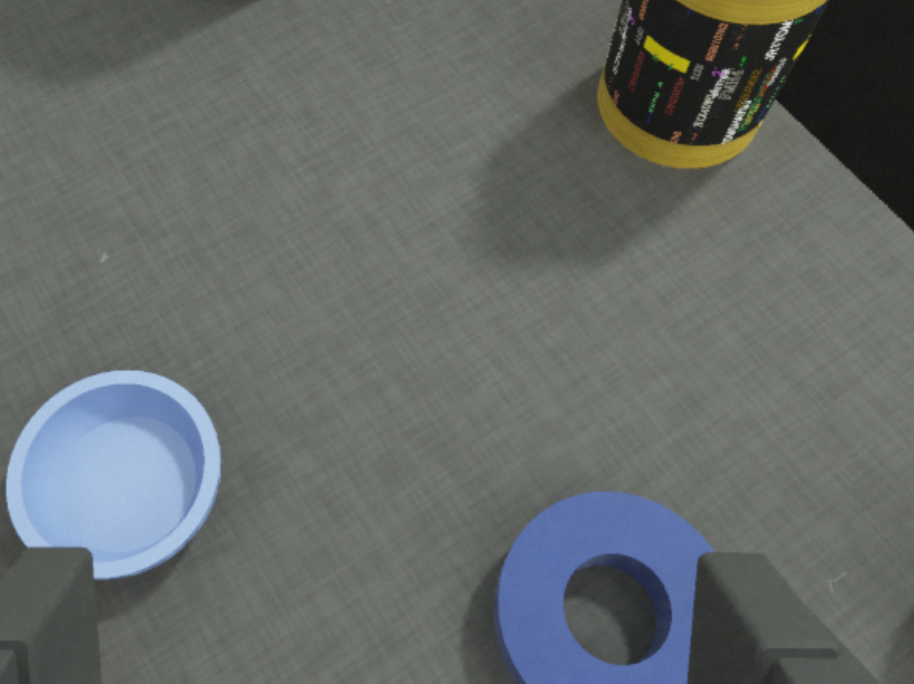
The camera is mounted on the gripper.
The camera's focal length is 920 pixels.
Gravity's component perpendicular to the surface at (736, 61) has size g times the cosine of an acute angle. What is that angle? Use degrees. 90 degrees.
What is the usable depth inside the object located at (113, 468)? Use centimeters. 1.6 cm.
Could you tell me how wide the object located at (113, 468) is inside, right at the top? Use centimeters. 5.8 cm.
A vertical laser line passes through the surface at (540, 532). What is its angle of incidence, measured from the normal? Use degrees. 0 degrees.
